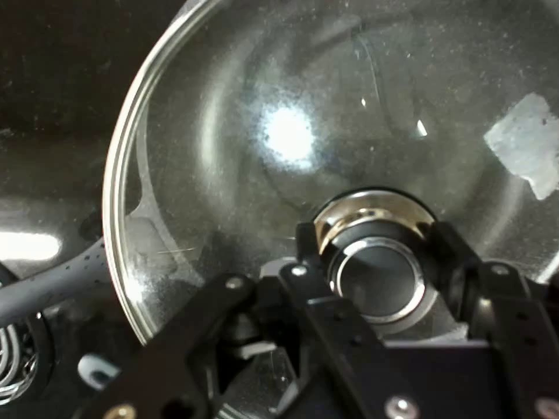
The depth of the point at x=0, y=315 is 13 inches.
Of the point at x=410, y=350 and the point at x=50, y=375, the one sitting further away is the point at x=50, y=375.
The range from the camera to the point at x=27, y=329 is 18 inches.
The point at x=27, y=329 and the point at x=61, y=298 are 7 inches apart.
